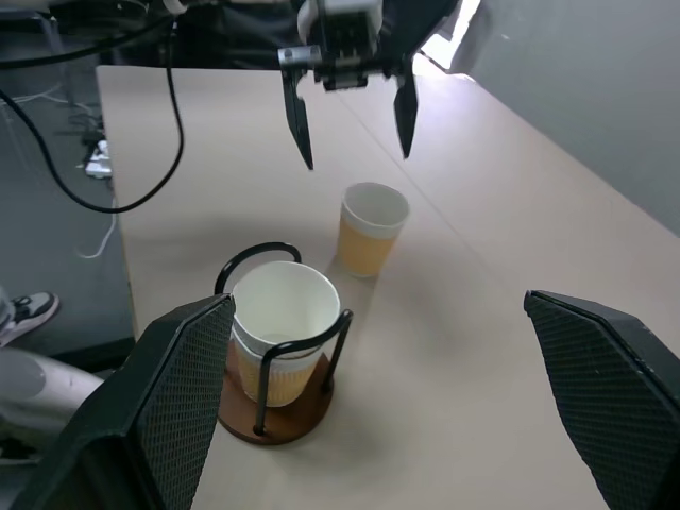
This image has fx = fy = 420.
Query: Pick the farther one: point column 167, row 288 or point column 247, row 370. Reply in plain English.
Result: point column 167, row 288
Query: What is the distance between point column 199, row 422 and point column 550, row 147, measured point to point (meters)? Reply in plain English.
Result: I get 0.901m.
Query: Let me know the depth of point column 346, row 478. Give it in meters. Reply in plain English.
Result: It's about 0.316m away.
